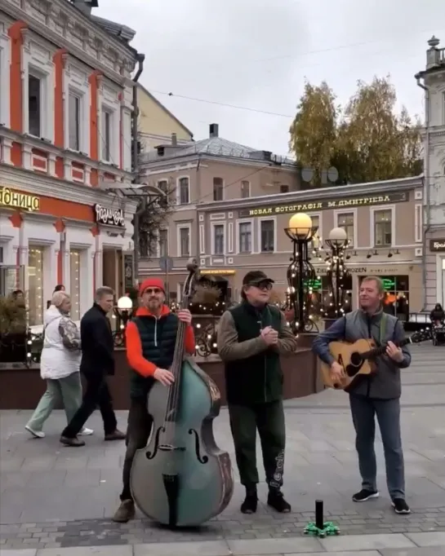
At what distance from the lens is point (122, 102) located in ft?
65.9

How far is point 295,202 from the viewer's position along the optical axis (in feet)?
125

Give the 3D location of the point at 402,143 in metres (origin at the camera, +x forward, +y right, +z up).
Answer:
(39.50, 9.51, 7.12)

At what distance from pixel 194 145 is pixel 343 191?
12.4 metres

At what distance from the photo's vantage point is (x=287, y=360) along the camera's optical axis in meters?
10.7

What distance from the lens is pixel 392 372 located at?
18.5 ft

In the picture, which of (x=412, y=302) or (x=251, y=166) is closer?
(x=412, y=302)

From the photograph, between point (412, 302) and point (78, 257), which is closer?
point (78, 257)

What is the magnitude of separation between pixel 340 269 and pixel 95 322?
1125 cm

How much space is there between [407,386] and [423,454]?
554 centimetres

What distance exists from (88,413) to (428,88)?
28.0 m

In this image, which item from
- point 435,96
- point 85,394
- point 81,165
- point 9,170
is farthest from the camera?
point 435,96

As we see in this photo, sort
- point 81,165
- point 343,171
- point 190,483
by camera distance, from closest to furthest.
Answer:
point 190,483
point 81,165
point 343,171

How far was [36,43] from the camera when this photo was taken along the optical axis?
15.5m

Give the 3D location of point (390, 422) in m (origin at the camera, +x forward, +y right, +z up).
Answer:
(5.66, 1.27, -1.09)

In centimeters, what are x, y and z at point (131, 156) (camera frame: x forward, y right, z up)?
(2109, -257, 343)

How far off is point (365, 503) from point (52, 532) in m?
2.35

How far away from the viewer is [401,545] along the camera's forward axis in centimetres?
487

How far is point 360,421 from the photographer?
583 cm

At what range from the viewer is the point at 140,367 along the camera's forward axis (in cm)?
516

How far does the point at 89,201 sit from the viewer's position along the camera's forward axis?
59.6 feet

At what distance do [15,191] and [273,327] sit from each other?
10.3m

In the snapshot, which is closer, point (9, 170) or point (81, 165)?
point (9, 170)
